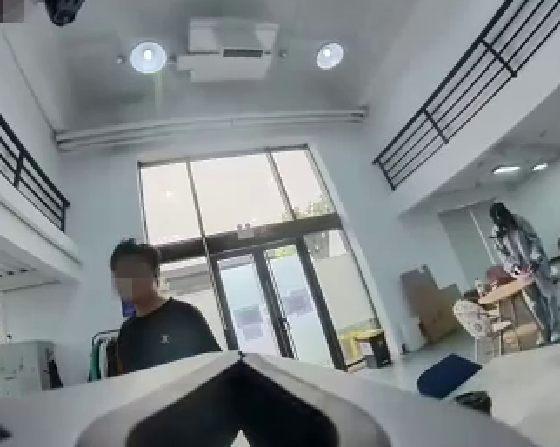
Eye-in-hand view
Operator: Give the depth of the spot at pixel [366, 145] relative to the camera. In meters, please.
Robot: 6.00
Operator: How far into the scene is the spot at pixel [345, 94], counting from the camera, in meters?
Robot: 6.21
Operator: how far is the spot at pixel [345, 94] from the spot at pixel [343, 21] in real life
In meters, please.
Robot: 1.85
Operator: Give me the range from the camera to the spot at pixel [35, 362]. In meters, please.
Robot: 2.17
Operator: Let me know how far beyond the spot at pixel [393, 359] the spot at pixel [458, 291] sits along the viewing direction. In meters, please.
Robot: 0.82
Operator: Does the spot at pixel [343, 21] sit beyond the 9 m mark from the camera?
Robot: no
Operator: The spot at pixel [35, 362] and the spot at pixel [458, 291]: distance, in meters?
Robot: 7.07
